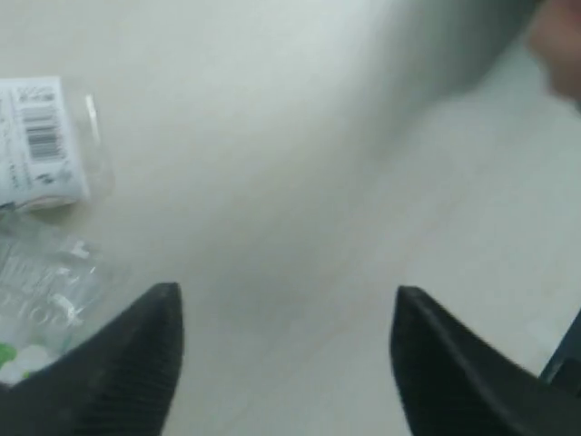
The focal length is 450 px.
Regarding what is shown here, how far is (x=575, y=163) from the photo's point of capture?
42.4 cm

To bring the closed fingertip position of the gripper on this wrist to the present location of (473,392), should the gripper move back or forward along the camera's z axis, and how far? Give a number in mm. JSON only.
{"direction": "back", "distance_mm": 46}

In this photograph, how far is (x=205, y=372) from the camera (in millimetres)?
280

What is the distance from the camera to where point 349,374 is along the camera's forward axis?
0.317m

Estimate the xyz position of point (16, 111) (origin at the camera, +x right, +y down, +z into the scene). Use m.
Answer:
(-0.115, -0.036, 0.190)

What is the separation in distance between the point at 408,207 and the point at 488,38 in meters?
0.175

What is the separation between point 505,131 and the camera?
1.291 feet

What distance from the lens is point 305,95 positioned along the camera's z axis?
0.321 metres

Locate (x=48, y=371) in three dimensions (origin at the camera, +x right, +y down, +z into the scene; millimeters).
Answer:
(-39, 29, 74)

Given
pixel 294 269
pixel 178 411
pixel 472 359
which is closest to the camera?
pixel 472 359

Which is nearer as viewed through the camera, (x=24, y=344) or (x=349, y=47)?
(x=24, y=344)

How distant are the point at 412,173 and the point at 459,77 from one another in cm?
9.8

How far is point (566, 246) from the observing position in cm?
41.0

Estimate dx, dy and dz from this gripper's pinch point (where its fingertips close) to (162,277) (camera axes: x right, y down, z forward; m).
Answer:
(-0.079, 0.017, 0.155)

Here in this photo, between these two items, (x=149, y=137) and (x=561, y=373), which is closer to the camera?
(x=149, y=137)

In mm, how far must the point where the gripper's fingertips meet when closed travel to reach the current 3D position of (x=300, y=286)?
191

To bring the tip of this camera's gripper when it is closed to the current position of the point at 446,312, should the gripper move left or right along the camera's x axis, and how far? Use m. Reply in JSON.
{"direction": "right", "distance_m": 0.033}

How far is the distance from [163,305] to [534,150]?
39.8cm

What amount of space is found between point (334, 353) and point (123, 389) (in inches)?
9.99

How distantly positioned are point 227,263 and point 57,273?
97 mm

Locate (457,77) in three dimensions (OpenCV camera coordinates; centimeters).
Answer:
(14.2, -10.1, 37.8)

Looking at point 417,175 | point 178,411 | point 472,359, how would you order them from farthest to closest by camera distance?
point 417,175, point 178,411, point 472,359

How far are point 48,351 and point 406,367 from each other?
0.716 feet

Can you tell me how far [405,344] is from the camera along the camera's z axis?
10.8 cm

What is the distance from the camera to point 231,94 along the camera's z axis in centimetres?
30.0

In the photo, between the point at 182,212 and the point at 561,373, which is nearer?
the point at 182,212

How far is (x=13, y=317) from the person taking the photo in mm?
244
